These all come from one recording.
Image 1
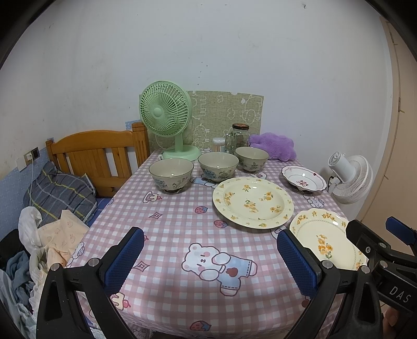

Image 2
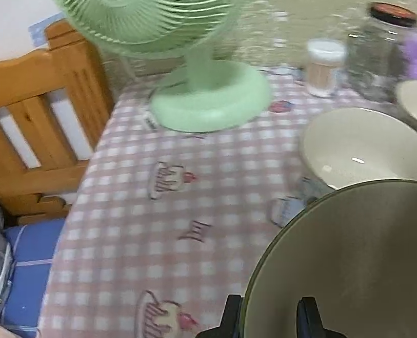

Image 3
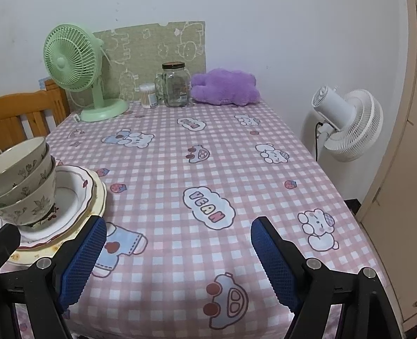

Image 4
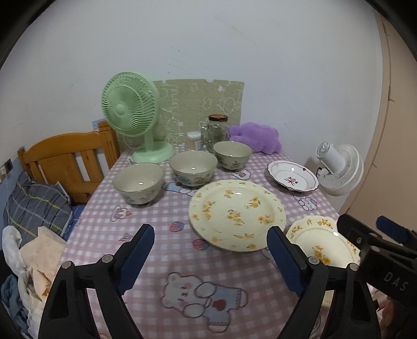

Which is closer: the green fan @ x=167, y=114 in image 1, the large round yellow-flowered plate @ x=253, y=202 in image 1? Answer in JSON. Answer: {"result": "large round yellow-flowered plate"}
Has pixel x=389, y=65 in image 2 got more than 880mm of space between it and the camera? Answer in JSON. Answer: {"result": false}
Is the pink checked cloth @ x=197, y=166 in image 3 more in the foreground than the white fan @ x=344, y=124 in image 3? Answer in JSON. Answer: {"result": true}
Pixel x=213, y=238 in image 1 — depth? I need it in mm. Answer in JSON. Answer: {"result_mm": 316}
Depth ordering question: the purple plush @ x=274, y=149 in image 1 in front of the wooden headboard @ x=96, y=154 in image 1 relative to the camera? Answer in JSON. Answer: {"result": true}
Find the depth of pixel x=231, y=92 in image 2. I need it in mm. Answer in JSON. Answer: {"result_mm": 415}
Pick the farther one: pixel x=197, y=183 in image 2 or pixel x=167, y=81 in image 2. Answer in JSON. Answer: {"result": "pixel x=167, y=81 in image 2"}
